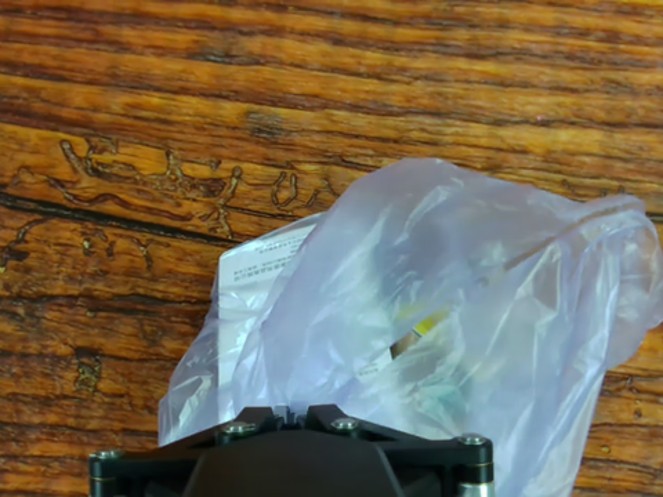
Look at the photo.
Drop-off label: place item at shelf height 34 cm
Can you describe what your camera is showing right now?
A crumpled, see-through plastic bag with a white printed item inside rests on a brown wooden surface, with part of a black gripper at the bottom edge.

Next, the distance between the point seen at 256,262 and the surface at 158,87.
Around 151 millimetres.

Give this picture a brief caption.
Translucent plastic bag on wood

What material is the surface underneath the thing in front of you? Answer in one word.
Wood

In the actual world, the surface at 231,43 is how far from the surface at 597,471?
Around 395 millimetres.

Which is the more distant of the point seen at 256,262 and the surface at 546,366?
The point seen at 256,262.

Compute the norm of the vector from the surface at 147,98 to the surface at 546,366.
Around 323 millimetres.

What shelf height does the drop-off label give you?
The label gives a shelf height of 34 cm.

